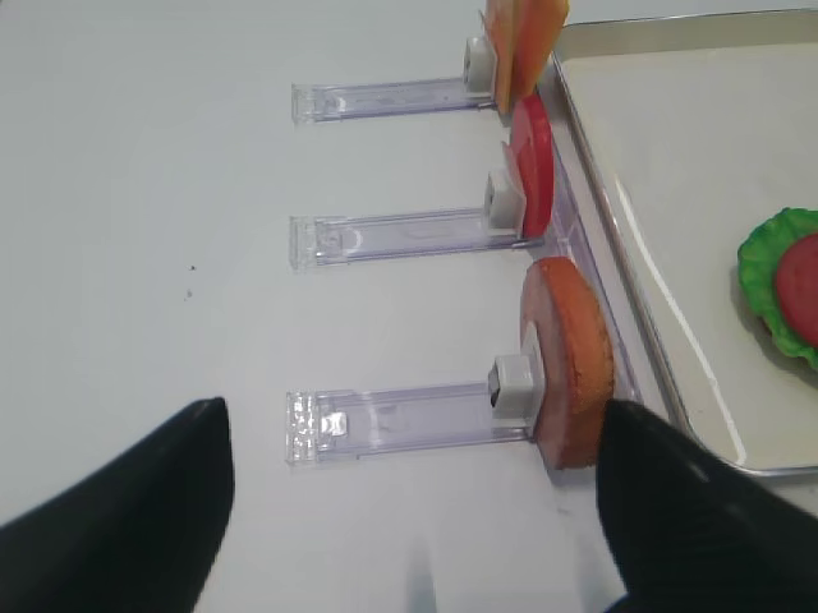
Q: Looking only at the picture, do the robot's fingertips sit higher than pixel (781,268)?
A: no
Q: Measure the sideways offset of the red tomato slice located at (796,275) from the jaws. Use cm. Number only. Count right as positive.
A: 20.1
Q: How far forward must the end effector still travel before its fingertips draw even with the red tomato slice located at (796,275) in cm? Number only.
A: 20.0
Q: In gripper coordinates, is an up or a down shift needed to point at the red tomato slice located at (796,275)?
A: down
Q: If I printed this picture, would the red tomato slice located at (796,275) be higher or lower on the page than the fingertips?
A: higher
